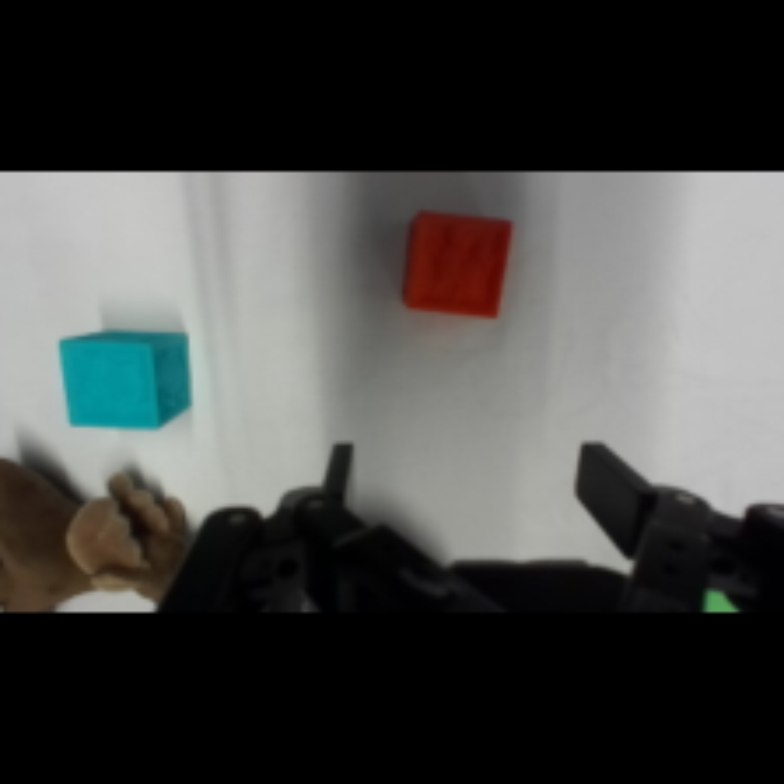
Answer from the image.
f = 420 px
Q1. If the red cube @ (456, 264) had been mistakenly moved to exactly where the cyan cube @ (124, 379) is, which way would it need to go back in the image, right or left?
A1. Right

Q2. Sweeping a sheet leftward across the whole view, which ends up covered first: the red cube @ (456, 264) or the cyan cube @ (124, 379)?
A2. The red cube

